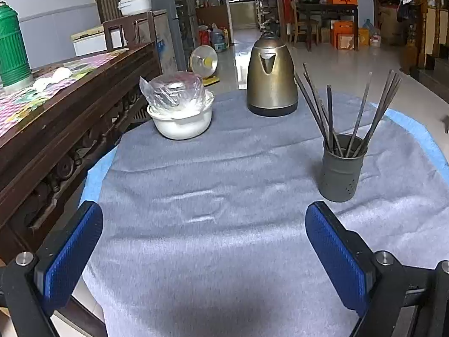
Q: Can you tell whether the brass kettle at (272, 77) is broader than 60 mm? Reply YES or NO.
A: YES
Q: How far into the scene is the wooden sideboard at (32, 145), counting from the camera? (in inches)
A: ~17.0 in
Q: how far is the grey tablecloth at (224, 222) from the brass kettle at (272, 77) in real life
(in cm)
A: ~41.4 cm
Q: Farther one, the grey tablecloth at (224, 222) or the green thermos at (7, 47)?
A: The green thermos
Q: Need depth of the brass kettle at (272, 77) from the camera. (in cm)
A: ~66.9 cm
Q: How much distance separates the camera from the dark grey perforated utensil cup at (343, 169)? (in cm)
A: ~36.8 cm
